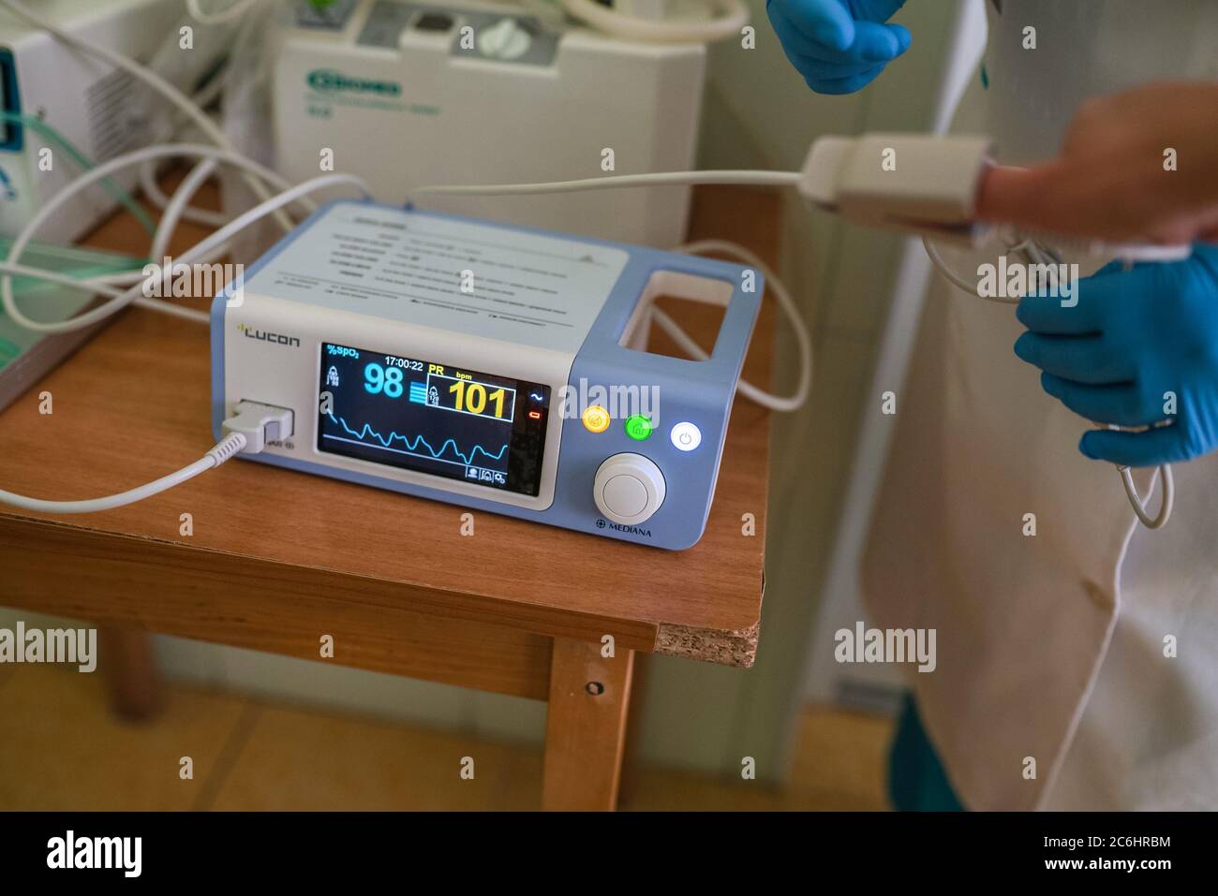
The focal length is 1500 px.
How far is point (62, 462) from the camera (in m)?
0.618
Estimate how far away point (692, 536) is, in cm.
60.2
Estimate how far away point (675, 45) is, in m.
0.723
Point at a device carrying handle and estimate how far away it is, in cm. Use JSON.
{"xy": [709, 294], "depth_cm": 67.4}
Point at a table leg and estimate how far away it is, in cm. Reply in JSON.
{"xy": [585, 726], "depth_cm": 62.5}
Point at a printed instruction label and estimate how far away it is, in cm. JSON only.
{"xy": [447, 275], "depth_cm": 63.7}
